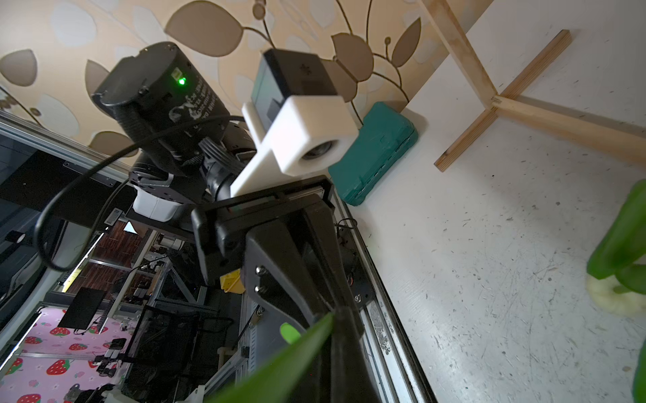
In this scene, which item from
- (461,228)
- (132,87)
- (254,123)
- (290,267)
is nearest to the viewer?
(254,123)

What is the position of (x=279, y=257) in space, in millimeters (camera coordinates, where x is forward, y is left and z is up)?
(134, 29, -34)

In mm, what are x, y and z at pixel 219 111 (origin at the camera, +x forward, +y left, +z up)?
(195, 94, 69)

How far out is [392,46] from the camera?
0.579 meters

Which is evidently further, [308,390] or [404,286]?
[404,286]

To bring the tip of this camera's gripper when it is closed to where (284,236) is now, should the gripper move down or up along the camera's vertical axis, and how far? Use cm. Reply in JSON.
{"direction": "up", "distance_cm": 2.7}

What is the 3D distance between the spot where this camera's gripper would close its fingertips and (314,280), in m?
0.045

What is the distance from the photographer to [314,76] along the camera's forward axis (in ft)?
0.352

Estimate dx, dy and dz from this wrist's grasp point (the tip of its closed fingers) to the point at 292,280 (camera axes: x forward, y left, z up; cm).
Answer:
(3.4, 2.1, 0.6)

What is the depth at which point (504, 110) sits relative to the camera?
376 mm

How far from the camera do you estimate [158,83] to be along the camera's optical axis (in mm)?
153

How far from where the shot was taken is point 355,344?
0.077 metres

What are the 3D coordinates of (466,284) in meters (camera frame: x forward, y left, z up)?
(0.337, -0.206, -0.122)

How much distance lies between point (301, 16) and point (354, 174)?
0.356 metres

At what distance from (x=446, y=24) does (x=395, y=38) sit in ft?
0.992

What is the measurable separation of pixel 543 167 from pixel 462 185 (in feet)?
0.356

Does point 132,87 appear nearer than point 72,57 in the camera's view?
Yes

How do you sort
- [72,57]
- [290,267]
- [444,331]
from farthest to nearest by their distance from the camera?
1. [72,57]
2. [444,331]
3. [290,267]

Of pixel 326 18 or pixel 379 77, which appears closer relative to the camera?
pixel 326 18

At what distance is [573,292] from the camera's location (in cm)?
25.3

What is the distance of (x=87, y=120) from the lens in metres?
0.544

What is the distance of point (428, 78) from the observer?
2.116 ft

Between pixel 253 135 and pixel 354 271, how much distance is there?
0.438 metres

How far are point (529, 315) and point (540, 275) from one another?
1.86 inches

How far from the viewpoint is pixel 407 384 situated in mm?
344

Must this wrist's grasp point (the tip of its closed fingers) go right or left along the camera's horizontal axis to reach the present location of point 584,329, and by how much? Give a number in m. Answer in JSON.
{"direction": "right", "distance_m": 0.269}

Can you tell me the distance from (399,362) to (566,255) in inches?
10.57
